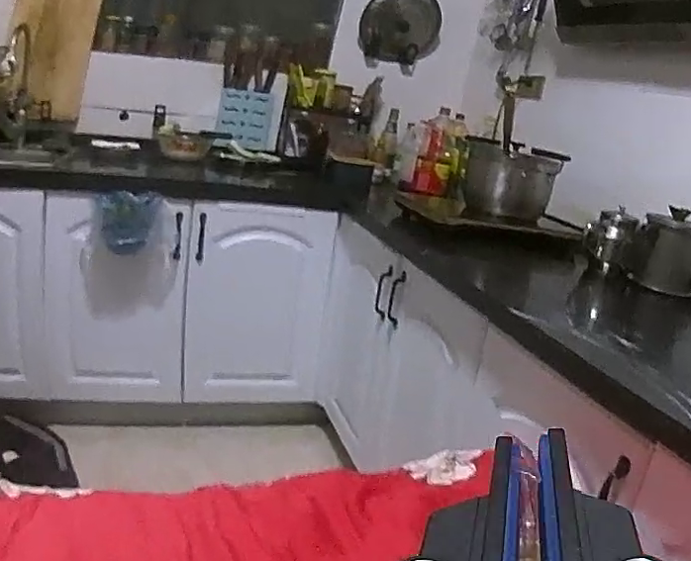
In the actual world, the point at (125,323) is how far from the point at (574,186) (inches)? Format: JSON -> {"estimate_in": 51.0}
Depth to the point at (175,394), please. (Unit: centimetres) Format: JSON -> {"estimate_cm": 172.6}
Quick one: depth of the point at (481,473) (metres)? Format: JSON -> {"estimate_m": 0.679}
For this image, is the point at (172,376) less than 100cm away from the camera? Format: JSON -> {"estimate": false}
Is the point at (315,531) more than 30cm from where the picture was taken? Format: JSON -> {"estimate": true}
